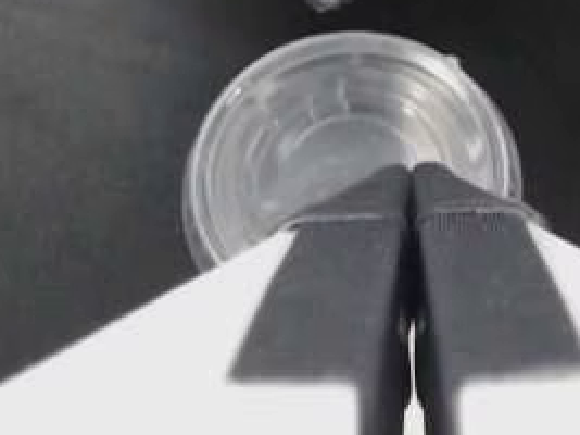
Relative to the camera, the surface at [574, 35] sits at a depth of 8.8 inches.
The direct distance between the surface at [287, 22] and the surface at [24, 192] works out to 2.0 inches.
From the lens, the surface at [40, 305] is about 8.6 inches away.
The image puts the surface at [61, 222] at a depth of 8.8 inches.
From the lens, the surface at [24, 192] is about 8.9 inches away.
